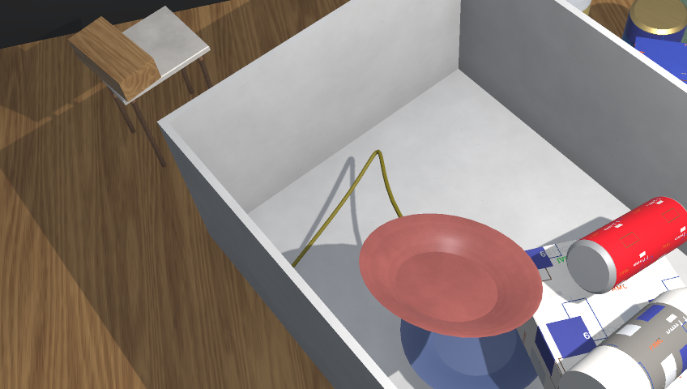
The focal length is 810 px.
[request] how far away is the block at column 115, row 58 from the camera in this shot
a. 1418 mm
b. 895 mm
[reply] b
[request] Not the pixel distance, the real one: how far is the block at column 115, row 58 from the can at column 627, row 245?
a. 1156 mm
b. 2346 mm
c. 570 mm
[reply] c
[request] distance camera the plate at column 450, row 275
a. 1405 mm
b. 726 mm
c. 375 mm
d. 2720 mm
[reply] b
